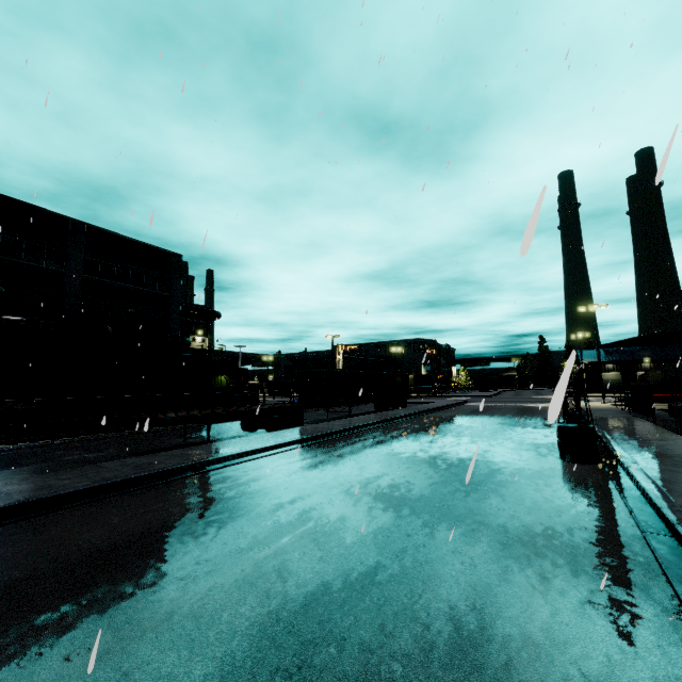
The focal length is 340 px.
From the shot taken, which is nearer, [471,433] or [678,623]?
[678,623]

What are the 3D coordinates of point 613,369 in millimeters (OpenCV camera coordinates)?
(48605, 5041, 60875)

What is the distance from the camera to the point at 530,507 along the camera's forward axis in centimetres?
721

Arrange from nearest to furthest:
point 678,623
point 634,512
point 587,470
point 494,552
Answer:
point 678,623 → point 494,552 → point 634,512 → point 587,470

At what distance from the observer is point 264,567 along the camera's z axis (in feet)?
16.5

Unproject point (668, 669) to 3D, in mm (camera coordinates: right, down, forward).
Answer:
(3018, 3028, 3141)

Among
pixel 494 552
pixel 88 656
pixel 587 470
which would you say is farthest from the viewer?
pixel 587 470

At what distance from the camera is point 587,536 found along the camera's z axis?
230 inches

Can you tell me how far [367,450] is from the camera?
13.8 meters

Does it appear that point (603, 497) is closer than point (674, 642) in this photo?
No

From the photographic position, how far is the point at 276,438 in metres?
15.6

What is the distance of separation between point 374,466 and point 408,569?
246 inches

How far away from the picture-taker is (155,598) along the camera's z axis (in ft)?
14.3

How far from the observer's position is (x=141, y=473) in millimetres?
9531

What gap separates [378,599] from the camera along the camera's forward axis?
4242mm

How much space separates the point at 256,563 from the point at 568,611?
4113 millimetres

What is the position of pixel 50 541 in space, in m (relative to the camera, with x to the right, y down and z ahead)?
(-5.12, 3.54, 6.02)

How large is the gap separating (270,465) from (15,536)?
639cm

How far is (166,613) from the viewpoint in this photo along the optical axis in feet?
13.3

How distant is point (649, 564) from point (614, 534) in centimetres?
101

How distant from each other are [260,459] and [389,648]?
963cm

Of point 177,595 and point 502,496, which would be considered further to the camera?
point 502,496

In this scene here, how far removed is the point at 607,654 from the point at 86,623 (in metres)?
5.54
